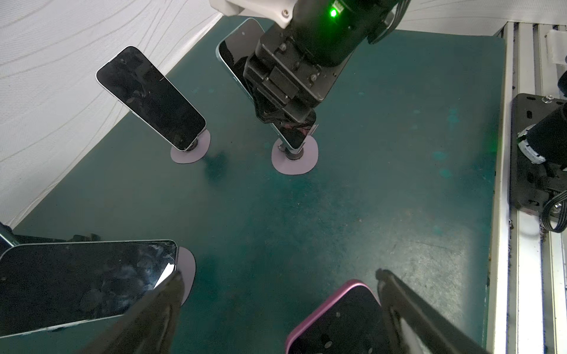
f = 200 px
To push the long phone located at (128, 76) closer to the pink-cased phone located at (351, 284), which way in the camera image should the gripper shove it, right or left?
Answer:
right
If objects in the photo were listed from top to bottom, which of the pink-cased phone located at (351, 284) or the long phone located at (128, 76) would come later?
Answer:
the pink-cased phone
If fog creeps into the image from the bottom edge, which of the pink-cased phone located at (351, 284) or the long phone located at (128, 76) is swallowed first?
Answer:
the pink-cased phone
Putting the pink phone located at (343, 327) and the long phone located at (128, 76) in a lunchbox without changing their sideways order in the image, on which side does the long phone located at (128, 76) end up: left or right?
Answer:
left
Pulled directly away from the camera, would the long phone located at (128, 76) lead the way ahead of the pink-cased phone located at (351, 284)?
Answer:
yes
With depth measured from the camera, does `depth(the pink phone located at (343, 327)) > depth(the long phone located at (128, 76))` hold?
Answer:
no
